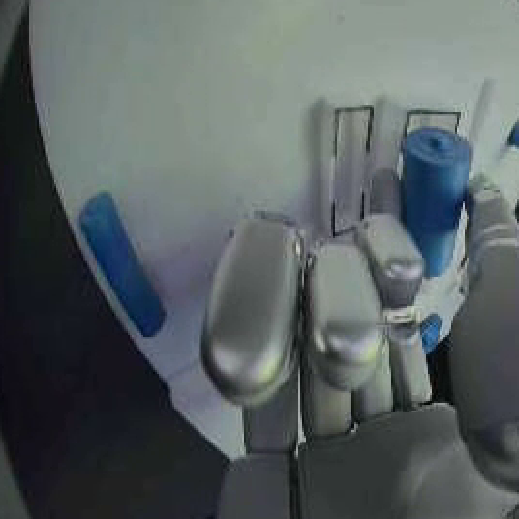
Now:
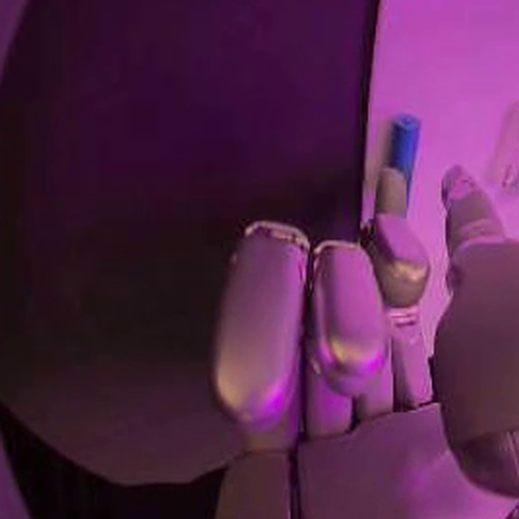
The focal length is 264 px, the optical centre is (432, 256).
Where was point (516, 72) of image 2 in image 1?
[303, 51]
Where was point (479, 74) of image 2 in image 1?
[215, 79]
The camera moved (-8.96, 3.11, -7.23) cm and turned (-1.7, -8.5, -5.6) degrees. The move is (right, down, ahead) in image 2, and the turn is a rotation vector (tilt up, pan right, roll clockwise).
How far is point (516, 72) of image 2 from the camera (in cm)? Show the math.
Match in image 1: (303, 51)
Lens distortion: too large to triangulate
Depth by eye ≈ 16.2 cm
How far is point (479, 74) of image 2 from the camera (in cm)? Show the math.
Match in image 1: (215, 79)
Lens distortion: too large to triangulate
Depth by eye ≈ 14.7 cm
